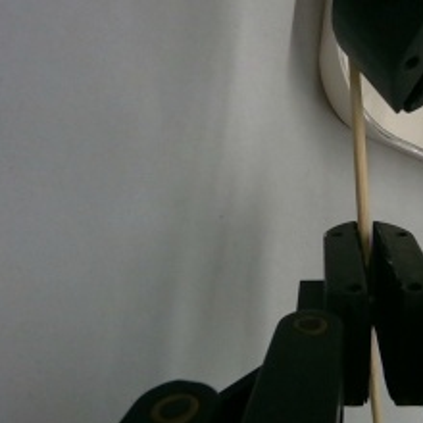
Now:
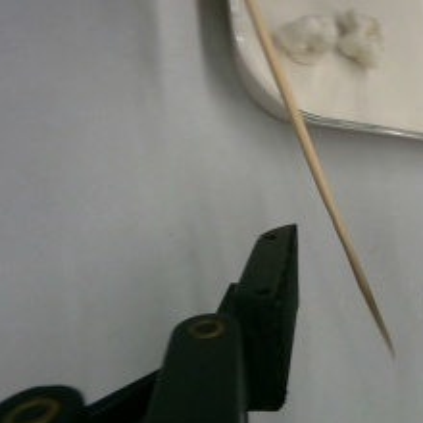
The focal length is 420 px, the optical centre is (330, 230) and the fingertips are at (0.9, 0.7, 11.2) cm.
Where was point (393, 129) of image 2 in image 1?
out of view
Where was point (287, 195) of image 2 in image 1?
[334, 203]
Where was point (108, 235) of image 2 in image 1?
[161, 203]
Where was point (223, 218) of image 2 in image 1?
[273, 212]
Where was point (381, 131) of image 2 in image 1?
out of view
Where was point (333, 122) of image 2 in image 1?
[396, 139]
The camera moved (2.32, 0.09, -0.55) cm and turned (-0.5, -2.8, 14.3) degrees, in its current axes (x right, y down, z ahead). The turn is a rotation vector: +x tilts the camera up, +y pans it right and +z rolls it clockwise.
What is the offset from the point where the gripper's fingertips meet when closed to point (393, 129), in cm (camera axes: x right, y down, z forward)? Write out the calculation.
Same point in image 1: out of view, so can't triangulate
Depth by eye ~ 17.2 cm
Right of the camera = (x - centre x) * depth / focal length = (393 - 330) * 17.2 / 420 = 2.6 cm
Down from the camera = (y - centre y) * depth / focal length = (129 - 230) * 17.2 / 420 = -4.1 cm
Offset = (right, down, depth) - fingertips = (2.6, -4.1, 17.2) - (0.9, 0.7, 11.2) = (1.7, -4.8, 6.0) cm
Is that point where the fingertips would close? no
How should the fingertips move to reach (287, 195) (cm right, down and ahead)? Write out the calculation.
Same point in image 1: (334, 203)
Lens distortion: small
With the camera's turn undone = (334, 203) rotated by (0.5, 2.8, -14.3) degrees = (347, 197)
Parallax in x = 347 - 287 = 60 px
Pixels from centre = 347 - 330 = 17 px
Depth = (focal length * move right - pixels from centre * move ahead) / parallax = (420 * 2.32 - 17 * (-0.55)) / 60 = (974.4 - (-9.35)) / 60 = 983.75 / 60 = 16.4 cm
Right of the camera = (x - centre x) * depth / focal length = (287 - 330) * 16.4 / 420 = -1.7 cm
Down from the camera = (y - centre y) * depth / focal length = (195 - 230) * 16.4 / 420 = -1.4 cm
Offset = (right, down, depth) - fingertips = (-1.7, -1.4, 16.4) - (0.9, 0.7, 11.2) = (-2.6, -2.1, 5.2) cm
Is that point where the fingertips would close? no
